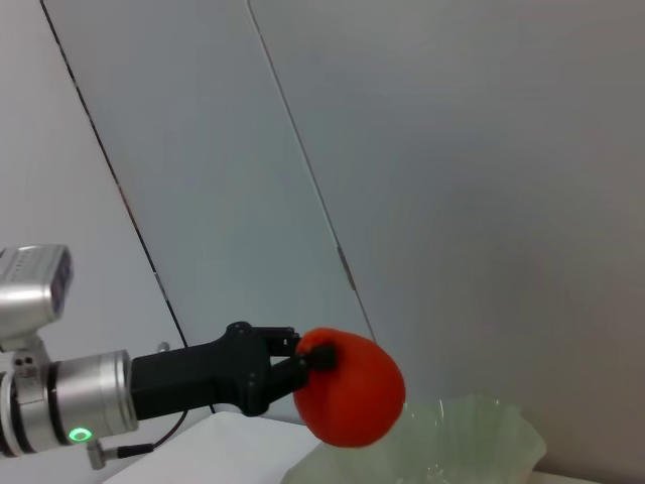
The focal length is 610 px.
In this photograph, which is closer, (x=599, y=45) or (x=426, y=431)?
(x=599, y=45)

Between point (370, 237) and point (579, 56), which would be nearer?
point (579, 56)

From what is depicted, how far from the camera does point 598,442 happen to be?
0.461 m

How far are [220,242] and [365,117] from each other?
11.97 inches

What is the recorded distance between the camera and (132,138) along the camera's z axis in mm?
803

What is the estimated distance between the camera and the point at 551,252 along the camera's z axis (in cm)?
43.2

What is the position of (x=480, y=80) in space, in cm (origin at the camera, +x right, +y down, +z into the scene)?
(10.4, -11.2, 42.3)

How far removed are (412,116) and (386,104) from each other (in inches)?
1.04

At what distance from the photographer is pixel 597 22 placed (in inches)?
13.92

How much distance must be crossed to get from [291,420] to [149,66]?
18.49 inches

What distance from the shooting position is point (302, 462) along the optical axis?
530 mm

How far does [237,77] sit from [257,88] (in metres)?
0.031

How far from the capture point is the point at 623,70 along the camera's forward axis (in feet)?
1.163

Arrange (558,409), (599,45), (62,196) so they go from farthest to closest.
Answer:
(62,196)
(558,409)
(599,45)

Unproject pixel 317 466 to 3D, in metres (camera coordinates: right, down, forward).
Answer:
(-0.010, 0.193, 0.531)

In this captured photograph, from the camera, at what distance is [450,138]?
0.456 m

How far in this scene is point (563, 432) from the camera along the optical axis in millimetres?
480

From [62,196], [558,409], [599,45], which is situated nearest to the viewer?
[599,45]

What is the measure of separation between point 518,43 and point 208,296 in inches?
21.54

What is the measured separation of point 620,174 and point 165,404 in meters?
0.325

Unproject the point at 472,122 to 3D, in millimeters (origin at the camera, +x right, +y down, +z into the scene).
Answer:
(102, -87, 439)

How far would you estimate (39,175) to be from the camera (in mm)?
809

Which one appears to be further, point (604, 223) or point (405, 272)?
point (405, 272)
